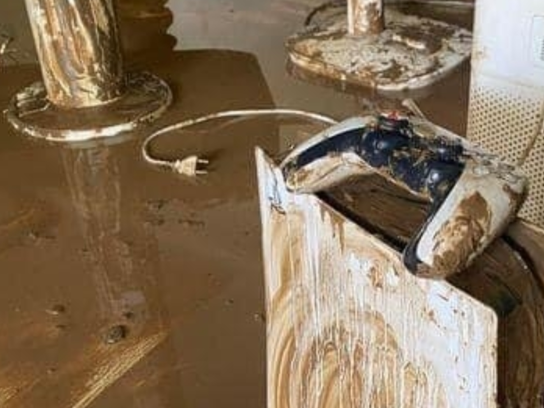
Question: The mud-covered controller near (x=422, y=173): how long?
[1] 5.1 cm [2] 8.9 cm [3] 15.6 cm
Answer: 3

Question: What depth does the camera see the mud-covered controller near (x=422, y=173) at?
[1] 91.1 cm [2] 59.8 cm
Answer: 1

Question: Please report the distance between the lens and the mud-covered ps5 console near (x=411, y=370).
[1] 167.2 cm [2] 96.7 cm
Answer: 2

